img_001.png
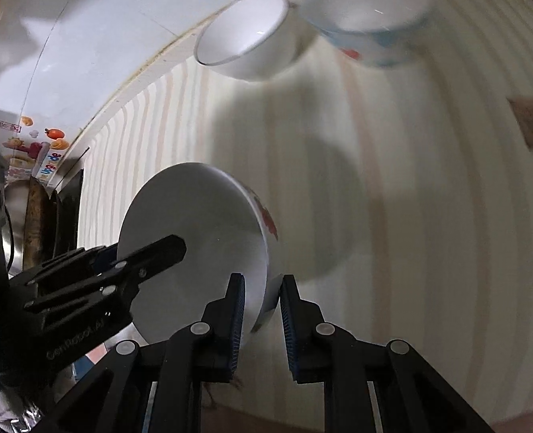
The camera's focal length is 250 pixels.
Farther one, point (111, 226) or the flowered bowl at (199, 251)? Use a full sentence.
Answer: Of point (111, 226) and the flowered bowl at (199, 251), the more distant from the viewpoint is point (111, 226).
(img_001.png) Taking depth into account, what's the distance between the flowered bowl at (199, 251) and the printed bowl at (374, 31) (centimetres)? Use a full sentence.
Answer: The estimated distance from the printed bowl at (374, 31) to the flowered bowl at (199, 251) is 21.6 centimetres.
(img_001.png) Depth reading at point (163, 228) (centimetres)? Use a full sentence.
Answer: The camera's distance to point (163, 228) comes out to 16.5 centimetres.
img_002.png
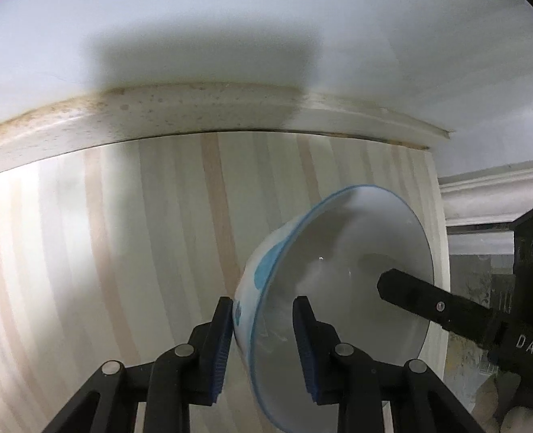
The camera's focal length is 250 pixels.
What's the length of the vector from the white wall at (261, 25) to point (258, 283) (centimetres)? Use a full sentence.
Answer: The distance of the white wall at (261, 25) from point (258, 283) is about 13.7 centimetres.
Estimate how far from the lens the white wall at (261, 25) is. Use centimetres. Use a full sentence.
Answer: Looking through the camera, the white wall at (261, 25) is about 11.1 centimetres away.
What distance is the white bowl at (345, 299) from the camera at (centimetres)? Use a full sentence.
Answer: Seen from the camera, the white bowl at (345, 299) lies at a depth of 15.6 centimetres.
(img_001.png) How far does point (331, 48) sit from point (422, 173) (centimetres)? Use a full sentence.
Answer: Point (422, 173) and point (331, 48) are 16.4 centimetres apart.
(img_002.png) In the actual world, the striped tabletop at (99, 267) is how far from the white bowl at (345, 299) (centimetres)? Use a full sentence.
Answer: Measured point to point, the striped tabletop at (99, 267) and the white bowl at (345, 299) are 17.4 centimetres apart.
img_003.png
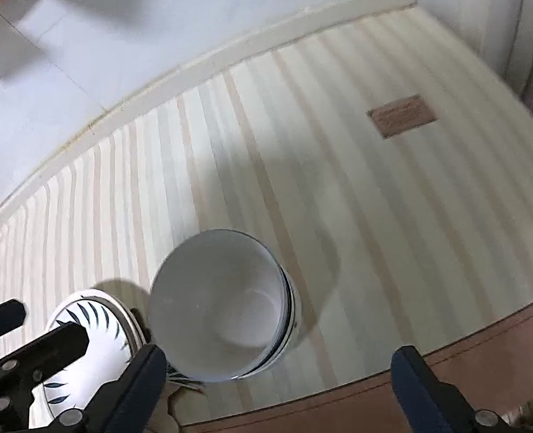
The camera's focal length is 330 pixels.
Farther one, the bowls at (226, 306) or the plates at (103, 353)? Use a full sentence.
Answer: In this photo, of the bowls at (226, 306) and the plates at (103, 353), the more distant one is the plates.
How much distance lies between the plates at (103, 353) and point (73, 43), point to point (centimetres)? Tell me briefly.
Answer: Straight-line distance, the plates at (103, 353) to point (73, 43): 44.9 centimetres.
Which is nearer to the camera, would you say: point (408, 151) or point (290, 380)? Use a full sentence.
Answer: For point (408, 151) versus point (290, 380), closer to the camera is point (290, 380).
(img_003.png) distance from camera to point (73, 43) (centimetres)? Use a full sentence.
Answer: From the lens, point (73, 43) is about 39.1 centimetres away.
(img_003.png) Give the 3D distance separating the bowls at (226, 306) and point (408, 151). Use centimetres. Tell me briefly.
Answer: Straight-line distance, the bowls at (226, 306) to point (408, 151): 26.9 centimetres.
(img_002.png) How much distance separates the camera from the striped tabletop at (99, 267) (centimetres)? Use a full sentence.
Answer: The range from the camera to the striped tabletop at (99, 267) is 14.4 centimetres.
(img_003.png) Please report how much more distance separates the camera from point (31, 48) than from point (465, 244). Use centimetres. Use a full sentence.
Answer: Subtracting the depth of point (465, 244) from that of point (31, 48) gives 5.9 centimetres.
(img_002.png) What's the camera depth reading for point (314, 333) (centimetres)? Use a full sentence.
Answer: Point (314, 333) sits 8.4 centimetres from the camera.
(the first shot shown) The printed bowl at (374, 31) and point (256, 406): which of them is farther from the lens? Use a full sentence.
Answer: Of the printed bowl at (374, 31) and point (256, 406), the more distant from the viewpoint is point (256, 406).
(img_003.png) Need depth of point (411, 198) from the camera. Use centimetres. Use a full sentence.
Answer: The distance between the lens and point (411, 198) is 34.0 centimetres.
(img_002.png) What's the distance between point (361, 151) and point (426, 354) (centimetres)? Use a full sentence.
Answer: The 3D distance between point (361, 151) and point (426, 354) comes to 34.8 centimetres.
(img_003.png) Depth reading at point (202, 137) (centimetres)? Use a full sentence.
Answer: From where the picture was taken, point (202, 137) is about 47.3 centimetres away.
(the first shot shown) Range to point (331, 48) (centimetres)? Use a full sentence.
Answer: Point (331, 48) has a depth from the camera of 21.4 centimetres.
